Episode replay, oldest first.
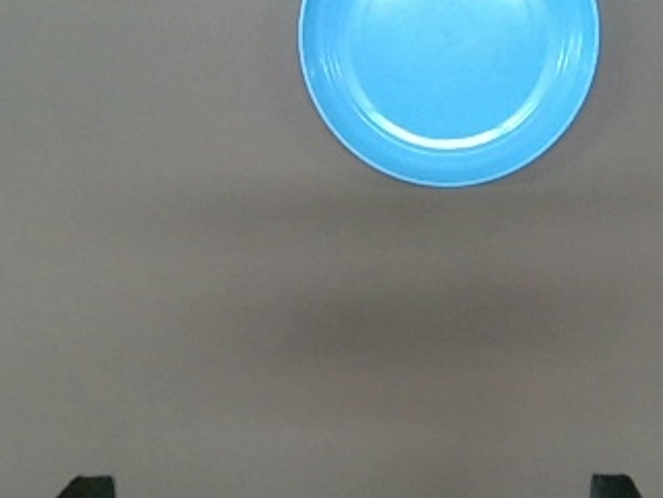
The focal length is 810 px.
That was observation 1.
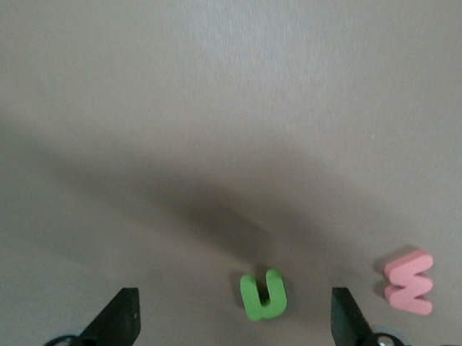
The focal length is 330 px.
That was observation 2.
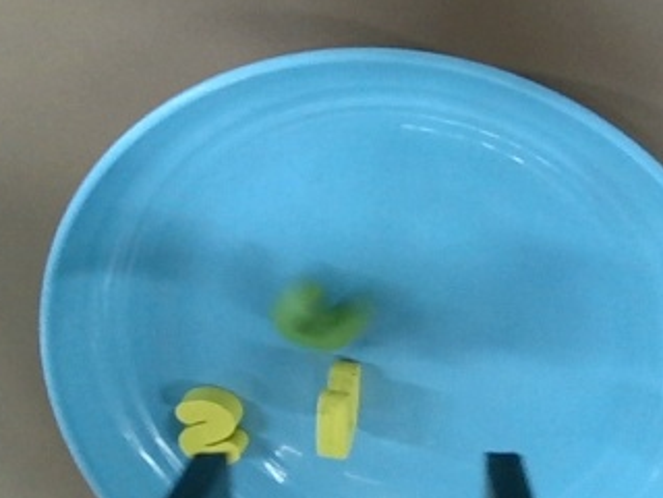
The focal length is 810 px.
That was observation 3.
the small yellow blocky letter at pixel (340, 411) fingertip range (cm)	6.4
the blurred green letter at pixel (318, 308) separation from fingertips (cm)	7.6
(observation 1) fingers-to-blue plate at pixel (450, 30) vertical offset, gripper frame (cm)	up 13.6
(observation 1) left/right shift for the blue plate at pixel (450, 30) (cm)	right 4.0
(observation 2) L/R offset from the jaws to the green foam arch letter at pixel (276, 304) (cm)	right 2.1
